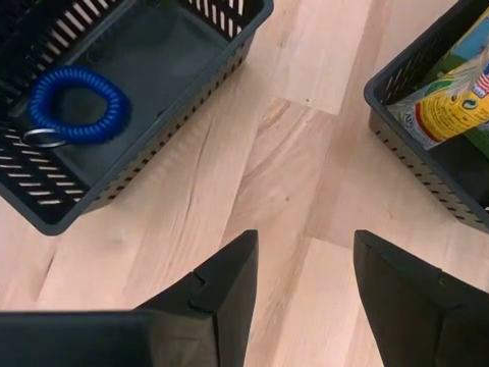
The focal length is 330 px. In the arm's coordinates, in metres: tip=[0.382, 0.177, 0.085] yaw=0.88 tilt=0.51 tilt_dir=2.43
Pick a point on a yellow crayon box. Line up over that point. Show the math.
Yellow crayon box: at (487, 75)
Where the gripper would land: (294, 238)
Error right in the picture: about 0.070 m
Error up in the picture: about 0.064 m
Picture right, in the arm's axes = (cos(yaw), sin(yaw)) = (cos(0.88), sin(0.88)) = (0.637, 0.771)
Picture up, in the arm's axes = (-sin(yaw), cos(yaw)) = (-0.771, 0.637)
Move = error right * picture right + error up * picture up = 0.070 * (0.637, 0.771) + 0.064 * (-0.771, 0.637) = (-0.005, 0.095) m
Goal = tip + move = (0.382, 0.177) + (-0.005, 0.095) = (0.377, 0.272) m
Distance to move = sqrt((-0.005)^2 + 0.095^2) = 0.095 m
Lined up before the move (within 0.02 m)? 0.095 >= 0.02, so no
